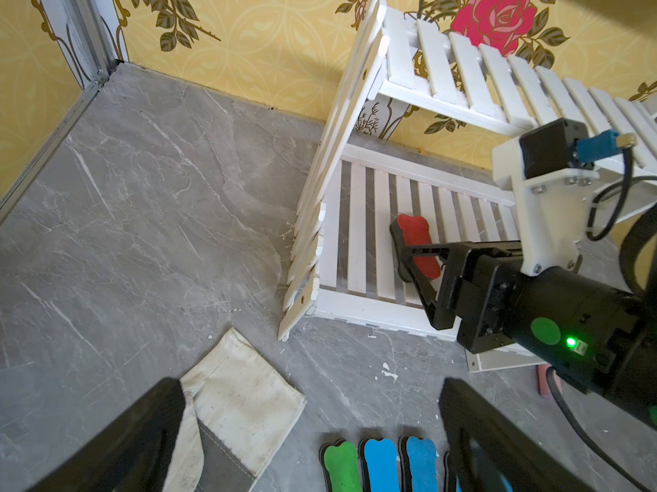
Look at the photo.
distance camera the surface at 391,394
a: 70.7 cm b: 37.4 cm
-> b
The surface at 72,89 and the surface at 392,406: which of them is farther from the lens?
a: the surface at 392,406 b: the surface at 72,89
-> b
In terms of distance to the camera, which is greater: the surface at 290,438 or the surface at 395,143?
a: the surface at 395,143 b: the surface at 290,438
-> a
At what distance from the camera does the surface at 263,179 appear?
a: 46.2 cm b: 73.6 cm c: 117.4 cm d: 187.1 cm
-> a
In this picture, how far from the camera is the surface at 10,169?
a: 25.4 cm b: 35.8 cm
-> b
